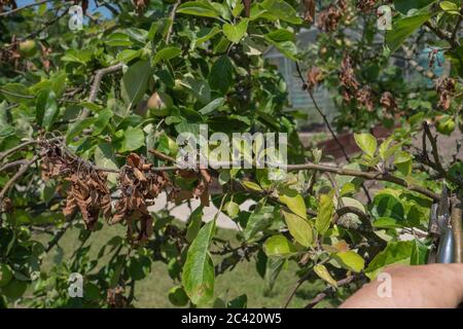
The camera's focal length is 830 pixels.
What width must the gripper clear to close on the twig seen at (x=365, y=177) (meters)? Something like 0.008 m.
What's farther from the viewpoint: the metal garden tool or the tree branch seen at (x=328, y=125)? The tree branch, by depth.
